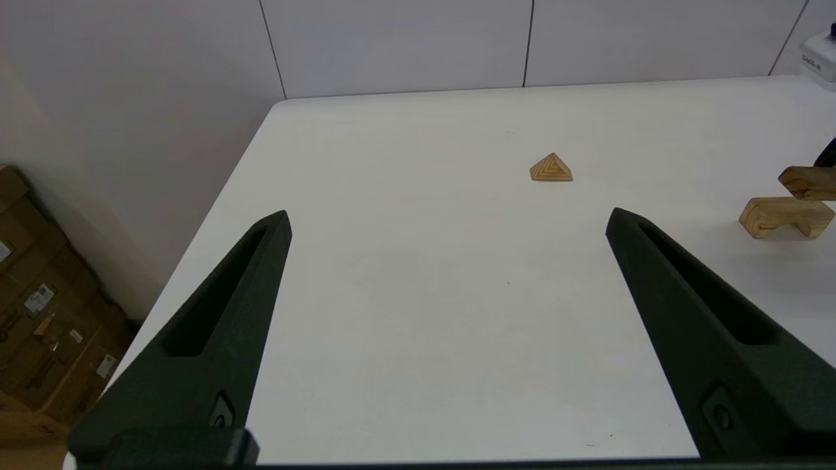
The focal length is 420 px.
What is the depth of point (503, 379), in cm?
30.9
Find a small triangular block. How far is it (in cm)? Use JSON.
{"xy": [550, 170], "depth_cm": 49.5}
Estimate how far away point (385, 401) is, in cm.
30.0
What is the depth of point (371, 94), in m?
0.70
